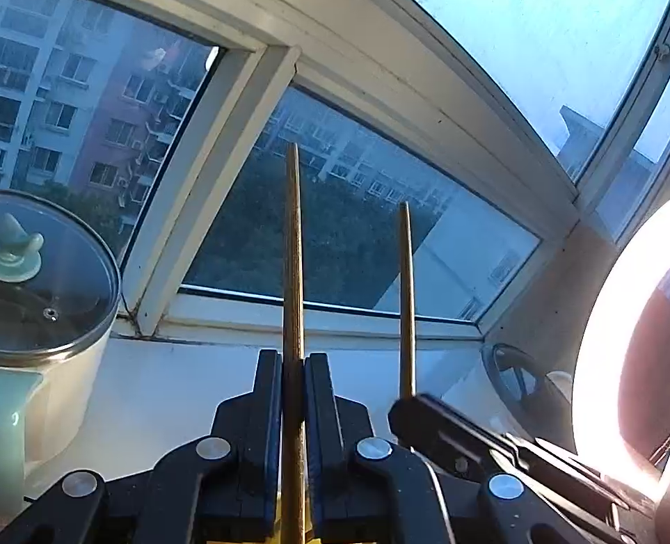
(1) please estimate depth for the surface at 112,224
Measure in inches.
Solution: ~16.0 inches
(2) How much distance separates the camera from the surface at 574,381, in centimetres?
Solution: ~23.9 centimetres
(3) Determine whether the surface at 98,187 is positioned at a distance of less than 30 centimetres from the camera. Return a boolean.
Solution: false
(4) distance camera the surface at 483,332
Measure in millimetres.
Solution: ~1079 millimetres
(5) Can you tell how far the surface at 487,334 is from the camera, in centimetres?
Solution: ~107.6 centimetres
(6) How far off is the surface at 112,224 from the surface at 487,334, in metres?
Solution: ~0.949 metres
